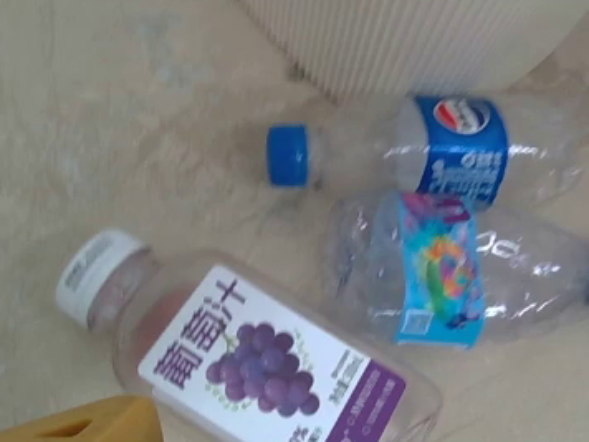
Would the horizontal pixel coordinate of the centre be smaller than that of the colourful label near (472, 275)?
yes
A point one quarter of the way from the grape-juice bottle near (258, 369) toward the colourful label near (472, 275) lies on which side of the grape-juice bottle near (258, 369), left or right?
right
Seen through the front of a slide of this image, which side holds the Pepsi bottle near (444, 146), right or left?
right
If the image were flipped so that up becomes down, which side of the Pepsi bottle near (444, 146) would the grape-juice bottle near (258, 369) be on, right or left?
left
